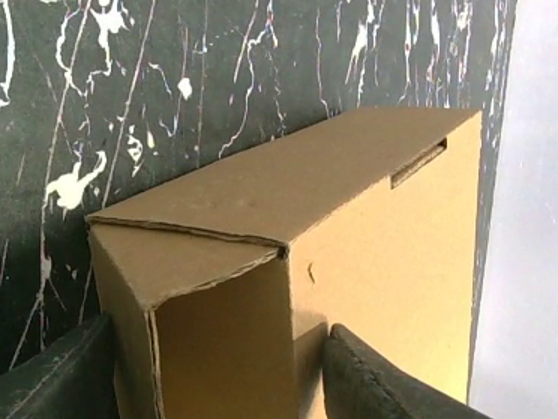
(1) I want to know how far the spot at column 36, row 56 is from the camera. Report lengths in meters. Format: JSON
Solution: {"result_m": 0.134}
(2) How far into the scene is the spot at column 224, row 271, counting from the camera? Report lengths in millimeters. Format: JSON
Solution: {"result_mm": 118}
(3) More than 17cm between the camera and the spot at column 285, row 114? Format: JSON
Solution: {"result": true}
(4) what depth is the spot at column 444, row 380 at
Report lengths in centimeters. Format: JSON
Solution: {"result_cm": 25.1}
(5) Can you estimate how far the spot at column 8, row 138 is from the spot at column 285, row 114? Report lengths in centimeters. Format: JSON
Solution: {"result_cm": 13.4}
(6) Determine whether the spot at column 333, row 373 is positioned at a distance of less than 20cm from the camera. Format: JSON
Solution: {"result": true}
